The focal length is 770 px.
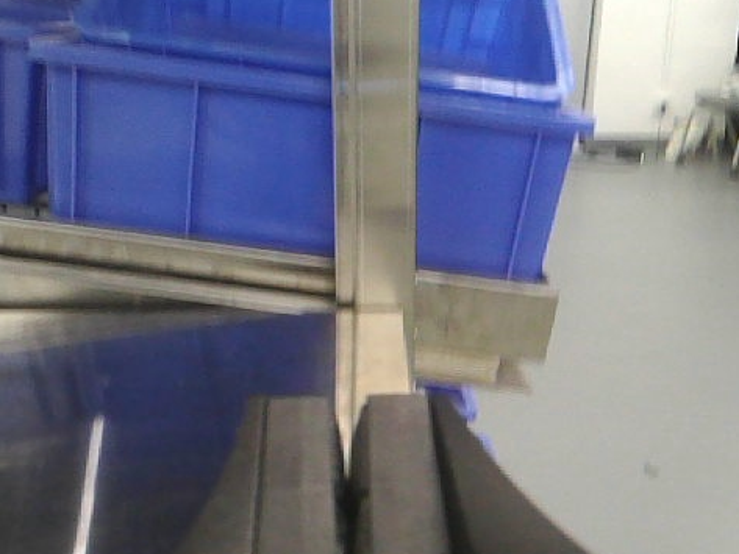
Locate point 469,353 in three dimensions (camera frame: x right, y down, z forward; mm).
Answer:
(85, 65, 667)

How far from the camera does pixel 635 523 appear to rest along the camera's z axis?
1.69 meters

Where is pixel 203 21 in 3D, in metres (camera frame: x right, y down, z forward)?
(-0.193, -0.299, 0.883)

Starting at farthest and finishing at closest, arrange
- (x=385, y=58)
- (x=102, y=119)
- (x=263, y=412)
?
1. (x=102, y=119)
2. (x=385, y=58)
3. (x=263, y=412)

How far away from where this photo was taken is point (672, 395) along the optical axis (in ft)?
7.22

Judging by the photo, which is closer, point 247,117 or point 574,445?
point 247,117

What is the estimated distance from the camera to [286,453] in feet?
0.33

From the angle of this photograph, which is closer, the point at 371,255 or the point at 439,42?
the point at 371,255

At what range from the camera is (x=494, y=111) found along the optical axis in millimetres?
625

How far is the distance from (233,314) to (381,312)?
0.12m

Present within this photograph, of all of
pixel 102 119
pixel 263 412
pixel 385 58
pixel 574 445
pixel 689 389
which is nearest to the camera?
pixel 263 412

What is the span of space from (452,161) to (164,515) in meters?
0.38

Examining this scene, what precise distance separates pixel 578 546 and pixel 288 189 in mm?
585

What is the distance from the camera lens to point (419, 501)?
94 millimetres

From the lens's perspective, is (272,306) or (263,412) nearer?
(263,412)

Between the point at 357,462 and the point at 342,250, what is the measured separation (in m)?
0.50

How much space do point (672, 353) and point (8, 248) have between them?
7.213ft

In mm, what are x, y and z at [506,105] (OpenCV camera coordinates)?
(114, -143, 640)

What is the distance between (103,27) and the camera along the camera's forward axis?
0.67 meters

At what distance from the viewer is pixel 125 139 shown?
0.63 metres

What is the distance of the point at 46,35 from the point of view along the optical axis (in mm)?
638

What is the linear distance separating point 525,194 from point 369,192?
147 mm

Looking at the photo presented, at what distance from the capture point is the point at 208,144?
637 mm
